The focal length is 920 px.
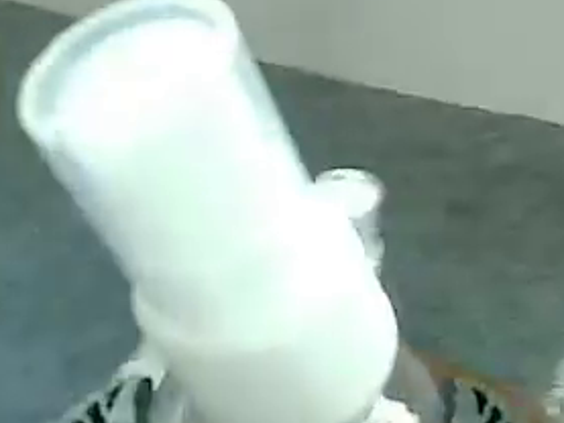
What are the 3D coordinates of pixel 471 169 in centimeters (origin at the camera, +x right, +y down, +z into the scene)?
(9.1, -2.0, 43.9)

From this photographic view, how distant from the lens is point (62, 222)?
0.431m

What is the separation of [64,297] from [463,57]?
22.3cm

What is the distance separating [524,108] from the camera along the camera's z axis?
1.513 feet

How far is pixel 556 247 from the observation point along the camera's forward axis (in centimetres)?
40.5

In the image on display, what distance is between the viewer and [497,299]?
388 mm

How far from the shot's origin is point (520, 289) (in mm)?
390

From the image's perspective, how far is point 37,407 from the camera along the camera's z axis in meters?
0.366

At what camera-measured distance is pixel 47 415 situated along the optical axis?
363 mm

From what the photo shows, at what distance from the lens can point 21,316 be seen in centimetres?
39.6

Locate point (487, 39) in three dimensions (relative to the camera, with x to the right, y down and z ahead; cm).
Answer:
(10.0, -8.3, 44.3)

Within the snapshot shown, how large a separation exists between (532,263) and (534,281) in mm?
10

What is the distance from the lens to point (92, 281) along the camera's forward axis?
406 millimetres

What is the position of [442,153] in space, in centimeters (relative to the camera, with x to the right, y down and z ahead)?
(7.9, -2.9, 44.8)
